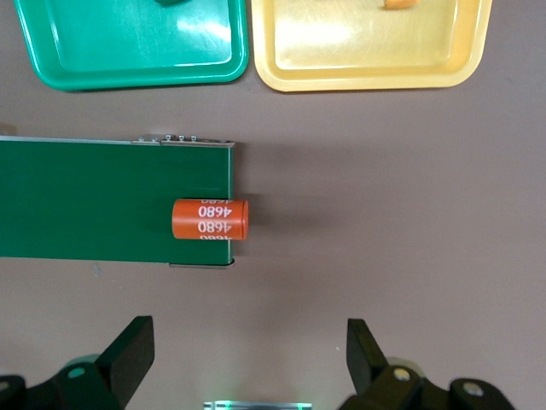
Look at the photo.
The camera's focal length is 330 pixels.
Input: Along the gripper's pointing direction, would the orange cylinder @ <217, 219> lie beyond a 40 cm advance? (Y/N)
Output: N.
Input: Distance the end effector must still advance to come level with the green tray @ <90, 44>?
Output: Close to 26 cm.
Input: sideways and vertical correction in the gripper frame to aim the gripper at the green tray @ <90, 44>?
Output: Aligning the claw with the green tray @ <90, 44> in the tool frame takes 21 cm to the left and 23 cm up.
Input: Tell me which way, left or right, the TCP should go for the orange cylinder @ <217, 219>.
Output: Left, that's it.
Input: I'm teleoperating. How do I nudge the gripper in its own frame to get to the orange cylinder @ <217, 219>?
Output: Move 5 cm to the left, 2 cm up and 21 cm forward.
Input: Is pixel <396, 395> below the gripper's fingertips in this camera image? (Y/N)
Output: Y.
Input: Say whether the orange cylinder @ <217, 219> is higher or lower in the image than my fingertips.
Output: In the image, the orange cylinder @ <217, 219> appears higher than the fingertips.
